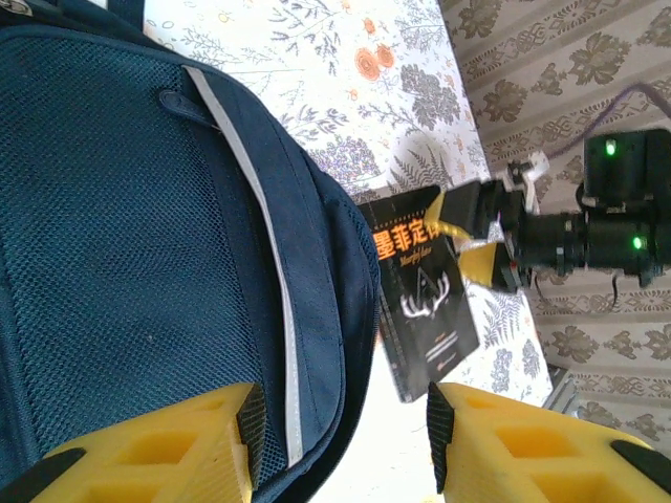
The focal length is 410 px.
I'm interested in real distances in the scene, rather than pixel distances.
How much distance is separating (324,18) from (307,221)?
298 millimetres

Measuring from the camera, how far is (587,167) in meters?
0.365

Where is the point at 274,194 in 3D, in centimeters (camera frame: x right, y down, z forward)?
(-3.8, -3.4, 24.1)

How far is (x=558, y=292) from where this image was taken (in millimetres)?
682

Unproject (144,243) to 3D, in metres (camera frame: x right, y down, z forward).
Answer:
(-0.092, -0.004, 0.192)

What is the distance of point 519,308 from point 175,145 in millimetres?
565

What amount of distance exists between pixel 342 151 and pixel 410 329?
0.657 feet

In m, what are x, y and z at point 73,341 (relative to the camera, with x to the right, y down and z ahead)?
(-0.107, 0.036, 0.163)

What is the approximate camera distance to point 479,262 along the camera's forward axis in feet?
1.563

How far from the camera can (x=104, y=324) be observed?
6.76 inches

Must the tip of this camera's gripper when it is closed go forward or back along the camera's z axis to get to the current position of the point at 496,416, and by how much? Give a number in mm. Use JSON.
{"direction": "back", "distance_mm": 22}

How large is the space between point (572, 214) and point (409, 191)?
16.8 cm

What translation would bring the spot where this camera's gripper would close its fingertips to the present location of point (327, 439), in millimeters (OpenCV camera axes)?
(-8, 72, 138)

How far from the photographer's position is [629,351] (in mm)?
631

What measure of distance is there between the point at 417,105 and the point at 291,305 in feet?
1.299

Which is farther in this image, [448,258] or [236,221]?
[448,258]

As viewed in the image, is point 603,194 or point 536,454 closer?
point 536,454

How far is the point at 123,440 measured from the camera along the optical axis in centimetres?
6.6

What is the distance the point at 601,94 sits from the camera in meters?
0.565

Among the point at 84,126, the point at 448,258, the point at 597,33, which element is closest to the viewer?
the point at 84,126

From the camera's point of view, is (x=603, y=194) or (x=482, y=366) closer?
(x=603, y=194)

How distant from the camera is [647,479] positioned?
0.179ft

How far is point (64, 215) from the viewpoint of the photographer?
171 millimetres

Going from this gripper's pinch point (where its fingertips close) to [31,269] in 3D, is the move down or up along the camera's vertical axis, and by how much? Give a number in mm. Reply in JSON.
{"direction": "up", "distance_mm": 27}

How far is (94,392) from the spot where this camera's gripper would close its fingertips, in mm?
126

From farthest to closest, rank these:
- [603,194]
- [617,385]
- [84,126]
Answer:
[617,385] > [603,194] > [84,126]

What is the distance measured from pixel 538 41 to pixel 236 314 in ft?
2.047
